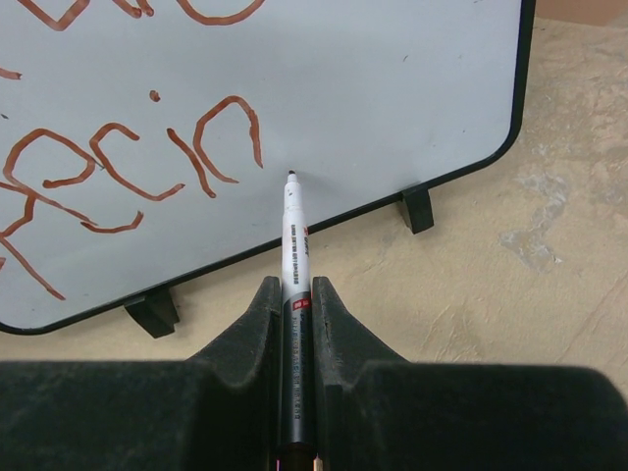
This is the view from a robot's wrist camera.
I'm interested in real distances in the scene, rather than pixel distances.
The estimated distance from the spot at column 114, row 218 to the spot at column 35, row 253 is 4.4cm.
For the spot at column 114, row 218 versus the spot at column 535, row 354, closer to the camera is the spot at column 114, row 218.
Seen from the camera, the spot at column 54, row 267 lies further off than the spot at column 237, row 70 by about 4.8cm.
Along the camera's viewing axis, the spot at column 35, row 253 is 19.9cm out.
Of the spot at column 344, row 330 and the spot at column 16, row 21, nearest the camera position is the spot at column 344, row 330.
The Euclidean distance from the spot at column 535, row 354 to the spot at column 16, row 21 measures 28.1cm.
